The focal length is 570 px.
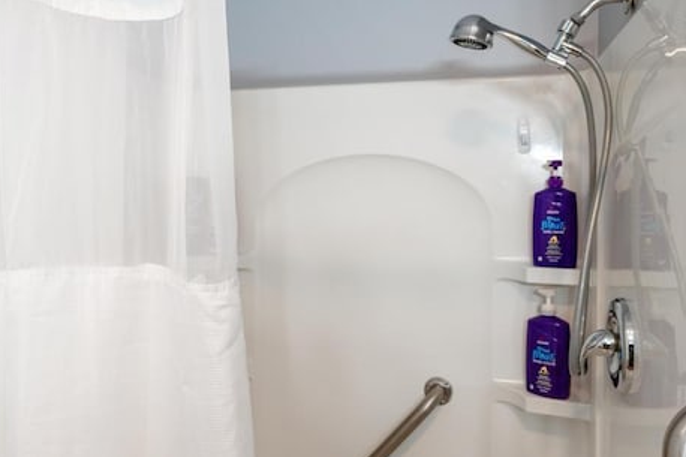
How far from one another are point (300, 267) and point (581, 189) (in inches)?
28.9

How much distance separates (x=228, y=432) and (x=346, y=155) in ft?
2.65

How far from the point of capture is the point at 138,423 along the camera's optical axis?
0.94 meters

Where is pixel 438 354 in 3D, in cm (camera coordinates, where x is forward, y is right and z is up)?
(148, 24, -32)

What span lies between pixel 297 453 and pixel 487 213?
83 centimetres

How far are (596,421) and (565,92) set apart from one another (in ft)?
2.38

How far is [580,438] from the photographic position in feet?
4.43

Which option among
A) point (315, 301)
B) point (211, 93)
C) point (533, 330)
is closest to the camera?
point (211, 93)

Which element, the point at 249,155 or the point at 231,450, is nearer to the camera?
the point at 231,450

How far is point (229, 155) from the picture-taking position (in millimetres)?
845

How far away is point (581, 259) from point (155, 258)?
882 millimetres

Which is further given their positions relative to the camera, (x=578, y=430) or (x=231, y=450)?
(x=578, y=430)

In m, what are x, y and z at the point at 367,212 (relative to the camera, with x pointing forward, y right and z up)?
(1.51, 0.06, 0.04)

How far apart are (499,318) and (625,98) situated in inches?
23.2

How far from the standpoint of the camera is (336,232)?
153cm

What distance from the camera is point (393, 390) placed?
4.98ft

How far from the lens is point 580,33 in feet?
4.54

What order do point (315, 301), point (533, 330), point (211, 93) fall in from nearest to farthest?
point (211, 93) → point (533, 330) → point (315, 301)

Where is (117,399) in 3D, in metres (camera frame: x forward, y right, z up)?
(0.93, -0.37, -0.28)

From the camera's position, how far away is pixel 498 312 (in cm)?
139

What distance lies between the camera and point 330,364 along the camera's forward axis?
156 cm

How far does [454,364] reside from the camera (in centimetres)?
146

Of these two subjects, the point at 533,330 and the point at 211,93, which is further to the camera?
the point at 533,330
